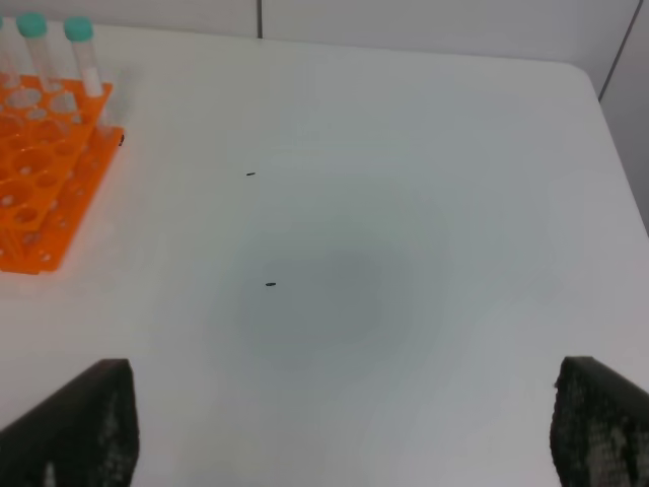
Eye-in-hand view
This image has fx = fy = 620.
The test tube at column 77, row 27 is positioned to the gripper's left.
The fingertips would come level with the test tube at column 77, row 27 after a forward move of 0.406 m.
